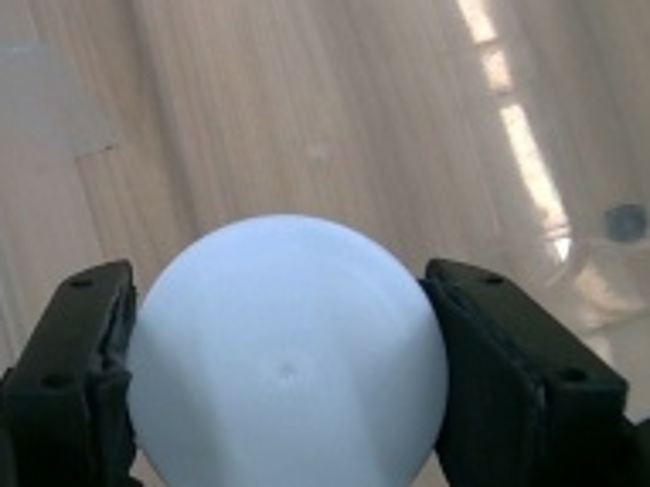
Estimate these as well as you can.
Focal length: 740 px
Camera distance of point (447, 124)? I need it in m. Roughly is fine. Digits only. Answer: 0.22
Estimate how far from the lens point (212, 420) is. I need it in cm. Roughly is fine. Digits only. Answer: 9
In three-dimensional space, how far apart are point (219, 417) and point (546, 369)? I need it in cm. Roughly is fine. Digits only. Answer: 4
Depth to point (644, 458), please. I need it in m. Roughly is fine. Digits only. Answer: 0.07
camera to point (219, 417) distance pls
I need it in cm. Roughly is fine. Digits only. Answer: 9
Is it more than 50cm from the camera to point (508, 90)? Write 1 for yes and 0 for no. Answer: 0
